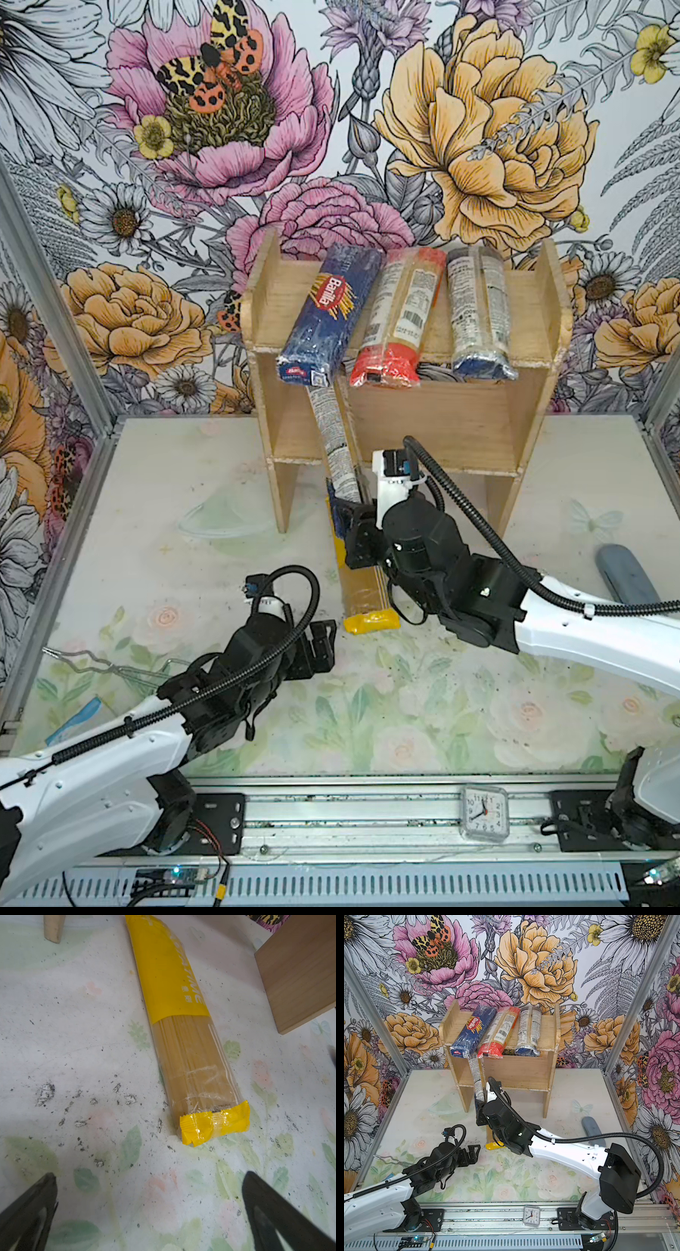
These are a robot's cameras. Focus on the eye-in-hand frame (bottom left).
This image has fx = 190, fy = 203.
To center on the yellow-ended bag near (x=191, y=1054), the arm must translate right.
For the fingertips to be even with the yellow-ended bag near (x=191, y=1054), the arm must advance 120 millimeters.
